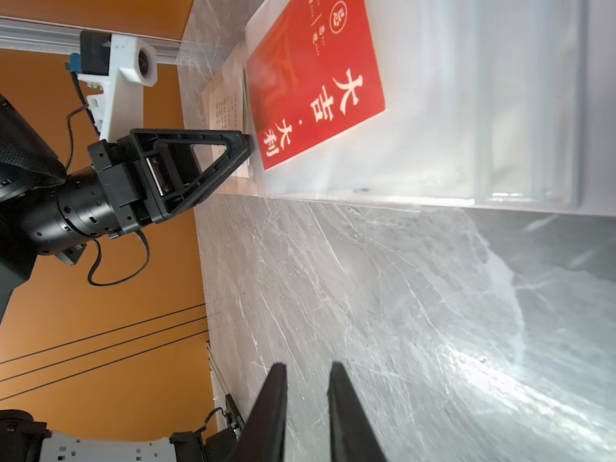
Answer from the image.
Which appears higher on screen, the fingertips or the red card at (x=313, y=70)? The red card at (x=313, y=70)
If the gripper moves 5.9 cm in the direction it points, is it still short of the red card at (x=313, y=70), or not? Yes
